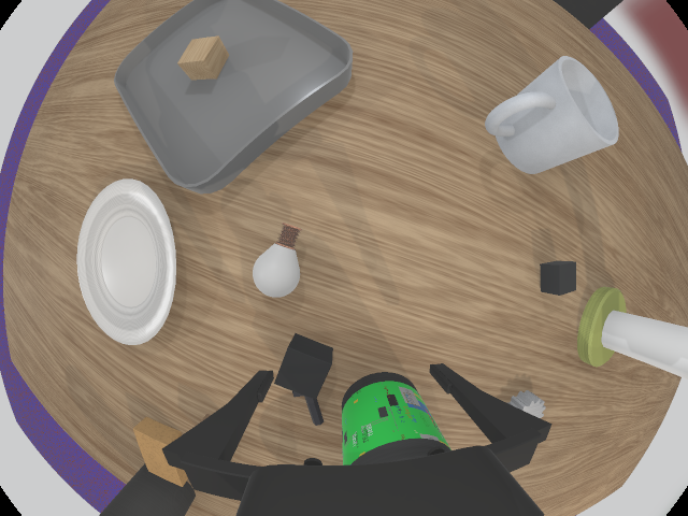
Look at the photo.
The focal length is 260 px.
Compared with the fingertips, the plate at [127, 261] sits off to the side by 19.2 cm to the left.
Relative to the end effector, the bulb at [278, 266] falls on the left.
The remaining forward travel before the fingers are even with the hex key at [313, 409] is 2.8 cm.
